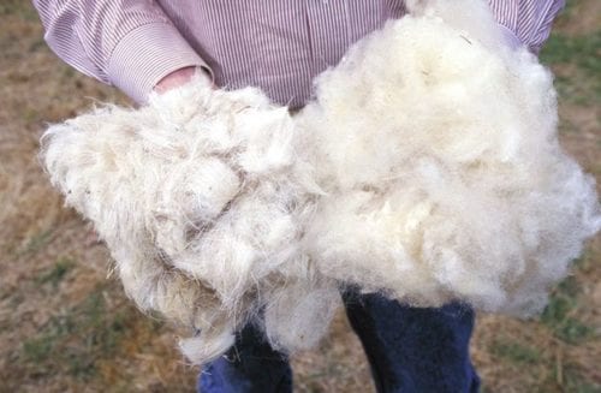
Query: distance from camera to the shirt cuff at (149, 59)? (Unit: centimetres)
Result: 132.4 cm
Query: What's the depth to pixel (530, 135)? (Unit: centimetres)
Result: 119.4 cm
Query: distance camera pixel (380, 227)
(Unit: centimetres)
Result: 117.2 cm
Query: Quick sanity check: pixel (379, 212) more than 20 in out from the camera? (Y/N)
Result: Y
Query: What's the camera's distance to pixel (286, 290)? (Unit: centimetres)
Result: 123.4 cm
